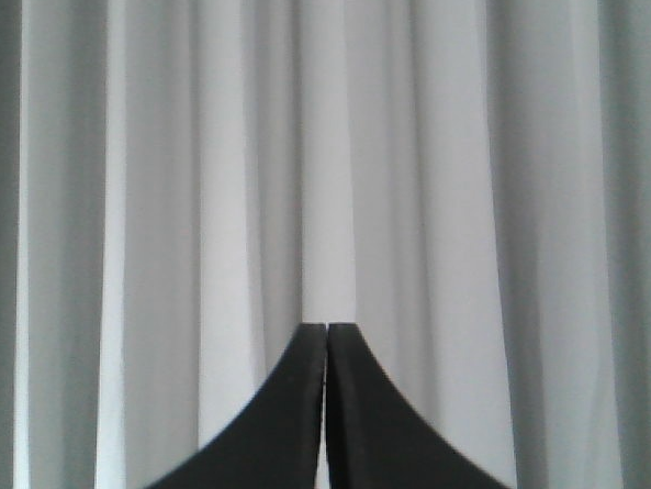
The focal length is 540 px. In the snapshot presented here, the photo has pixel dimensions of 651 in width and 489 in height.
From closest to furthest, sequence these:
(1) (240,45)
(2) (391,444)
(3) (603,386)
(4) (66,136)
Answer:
(2) (391,444)
(3) (603,386)
(1) (240,45)
(4) (66,136)

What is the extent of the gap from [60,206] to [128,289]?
0.158 m

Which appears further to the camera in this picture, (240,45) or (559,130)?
(240,45)

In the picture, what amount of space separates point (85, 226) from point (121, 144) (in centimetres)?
13.4

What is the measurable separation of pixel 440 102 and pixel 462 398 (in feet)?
1.178

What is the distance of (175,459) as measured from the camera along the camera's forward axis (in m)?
0.729

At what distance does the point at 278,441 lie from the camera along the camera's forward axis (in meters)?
0.072

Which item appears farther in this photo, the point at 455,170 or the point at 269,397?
the point at 455,170

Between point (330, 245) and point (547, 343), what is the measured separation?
0.921ft

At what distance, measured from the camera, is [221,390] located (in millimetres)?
681

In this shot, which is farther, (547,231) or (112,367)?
(112,367)

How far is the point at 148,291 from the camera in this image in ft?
2.355

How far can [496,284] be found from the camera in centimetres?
64.8

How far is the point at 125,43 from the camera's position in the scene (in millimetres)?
713

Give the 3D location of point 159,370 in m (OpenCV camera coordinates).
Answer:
(-0.219, 0.167, 0.723)

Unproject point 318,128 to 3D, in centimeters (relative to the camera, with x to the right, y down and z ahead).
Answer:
(-0.8, -14.6, 67.2)

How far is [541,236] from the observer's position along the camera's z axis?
0.646 meters

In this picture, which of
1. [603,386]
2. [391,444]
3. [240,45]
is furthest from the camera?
[240,45]

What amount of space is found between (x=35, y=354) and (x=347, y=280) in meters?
0.424

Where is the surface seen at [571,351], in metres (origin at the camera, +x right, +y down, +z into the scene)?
(0.286, 0.124, 0.637)

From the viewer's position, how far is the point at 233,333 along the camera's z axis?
2.232 feet

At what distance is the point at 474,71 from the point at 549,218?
0.197 m

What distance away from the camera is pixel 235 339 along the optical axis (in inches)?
26.76
